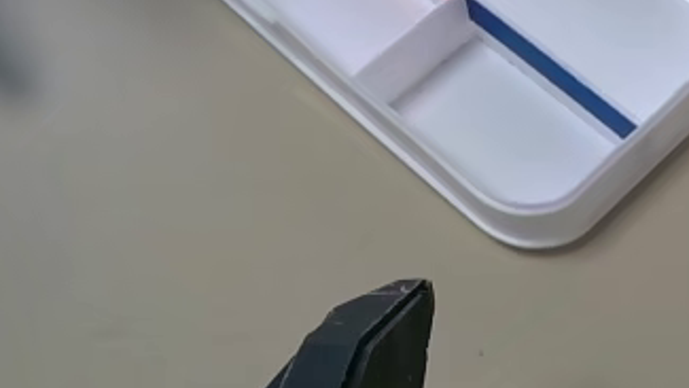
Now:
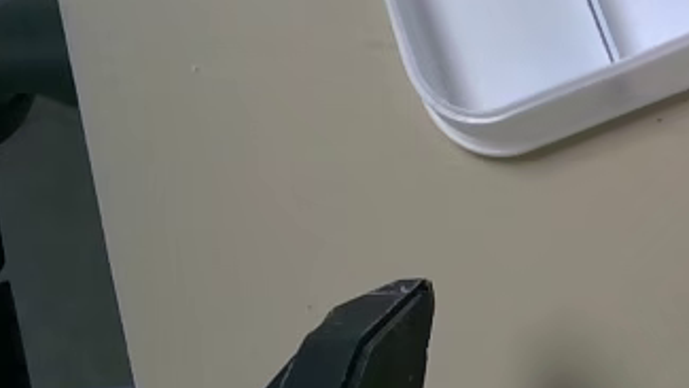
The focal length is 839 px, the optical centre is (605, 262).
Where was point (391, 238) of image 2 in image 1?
out of view
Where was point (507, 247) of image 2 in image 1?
out of view
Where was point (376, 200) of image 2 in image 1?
out of view
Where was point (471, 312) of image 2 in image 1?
out of view
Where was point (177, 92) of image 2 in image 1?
out of view
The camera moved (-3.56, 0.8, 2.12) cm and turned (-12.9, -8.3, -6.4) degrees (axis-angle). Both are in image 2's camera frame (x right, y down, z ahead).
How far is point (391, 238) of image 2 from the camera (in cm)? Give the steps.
Match in image 1: out of view, so can't triangulate
Depth by eye ≈ 16.7 cm
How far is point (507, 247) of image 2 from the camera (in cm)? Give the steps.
Match in image 1: out of view, so can't triangulate
Depth by eye ≈ 16.4 cm
